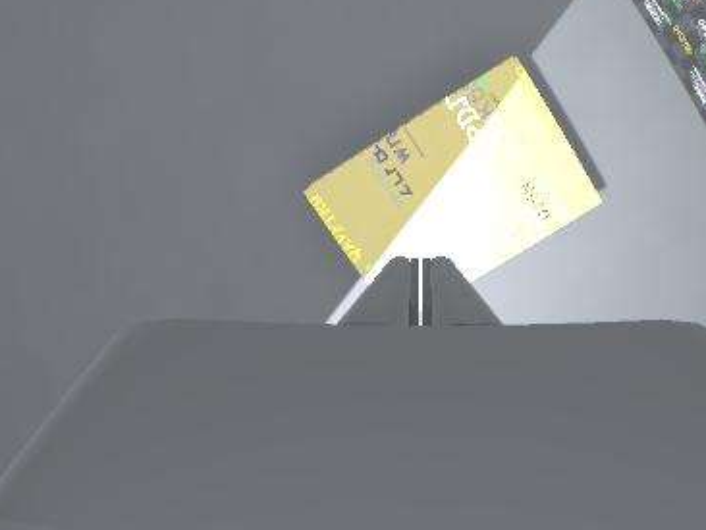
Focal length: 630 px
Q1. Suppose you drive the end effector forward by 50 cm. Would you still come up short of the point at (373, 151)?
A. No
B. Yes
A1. A. No

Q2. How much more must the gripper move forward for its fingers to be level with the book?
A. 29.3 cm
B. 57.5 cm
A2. A. 29.3 cm

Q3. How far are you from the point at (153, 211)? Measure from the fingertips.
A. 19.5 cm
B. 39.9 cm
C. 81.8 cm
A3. B. 39.9 cm

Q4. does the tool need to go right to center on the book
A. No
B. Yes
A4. B. Yes

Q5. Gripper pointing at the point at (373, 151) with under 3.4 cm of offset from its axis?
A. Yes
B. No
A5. B. No

